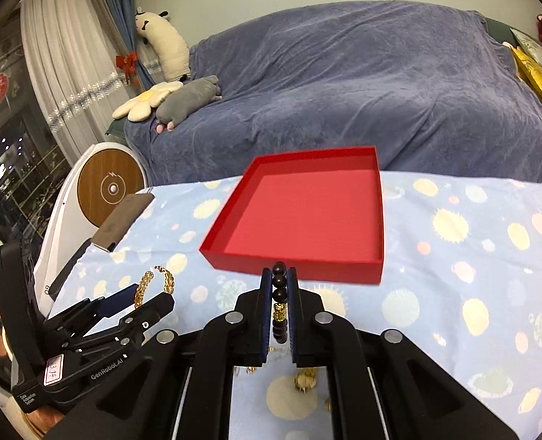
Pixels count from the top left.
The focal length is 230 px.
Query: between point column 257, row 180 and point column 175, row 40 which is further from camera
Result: Point column 175, row 40
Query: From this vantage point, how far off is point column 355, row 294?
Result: 9.6 inches
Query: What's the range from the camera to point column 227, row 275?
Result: 12.6 inches
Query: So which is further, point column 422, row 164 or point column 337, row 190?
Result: Point column 422, row 164
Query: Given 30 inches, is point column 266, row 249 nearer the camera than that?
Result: Yep
